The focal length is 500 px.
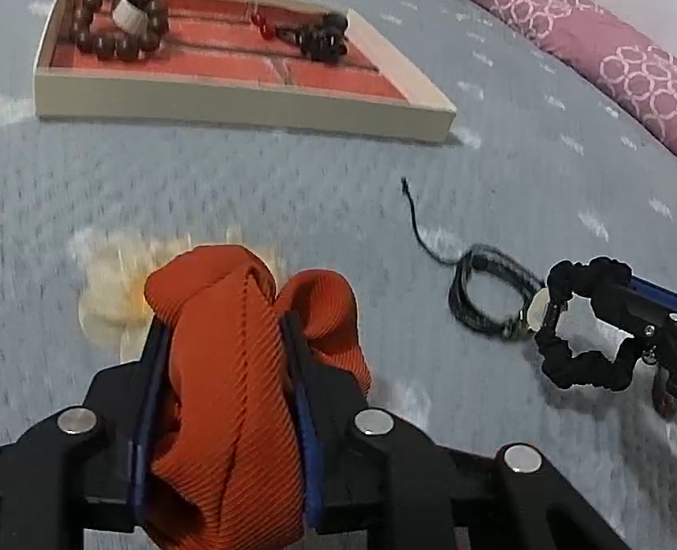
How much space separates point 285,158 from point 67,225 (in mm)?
153

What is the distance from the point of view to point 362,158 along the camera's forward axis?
1.163 ft

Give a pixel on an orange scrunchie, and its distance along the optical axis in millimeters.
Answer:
[223, 418], 82 millimeters

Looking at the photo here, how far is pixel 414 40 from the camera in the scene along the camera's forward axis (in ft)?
2.057

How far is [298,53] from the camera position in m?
0.459

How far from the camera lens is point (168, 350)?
96 millimetres

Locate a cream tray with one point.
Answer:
(223,113)

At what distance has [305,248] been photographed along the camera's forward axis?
0.885 feet

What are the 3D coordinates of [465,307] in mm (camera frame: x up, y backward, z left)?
(-19, -274, -72)

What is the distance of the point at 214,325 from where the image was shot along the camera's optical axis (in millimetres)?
100

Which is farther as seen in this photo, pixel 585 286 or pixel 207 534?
pixel 585 286

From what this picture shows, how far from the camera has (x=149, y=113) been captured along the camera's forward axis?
0.296 meters

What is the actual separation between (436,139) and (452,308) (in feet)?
0.625

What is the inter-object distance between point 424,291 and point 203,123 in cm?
18.4

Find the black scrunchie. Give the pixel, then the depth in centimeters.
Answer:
[584,329], 30.6 centimeters

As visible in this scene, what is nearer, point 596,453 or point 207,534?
point 207,534

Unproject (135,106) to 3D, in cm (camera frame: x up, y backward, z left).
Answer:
(10.8, -28.8, 12.9)

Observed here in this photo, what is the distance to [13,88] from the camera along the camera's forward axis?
27.9 centimetres

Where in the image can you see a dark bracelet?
(321, 37)

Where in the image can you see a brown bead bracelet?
[119,19]

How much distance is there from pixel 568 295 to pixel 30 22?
487 mm
